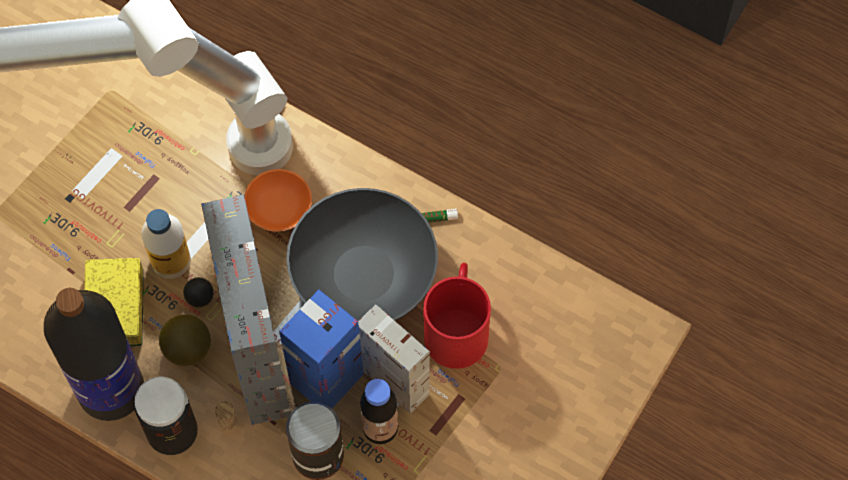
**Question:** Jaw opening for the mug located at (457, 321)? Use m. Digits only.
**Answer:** 0.08

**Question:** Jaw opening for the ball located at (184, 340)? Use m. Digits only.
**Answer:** 0.06

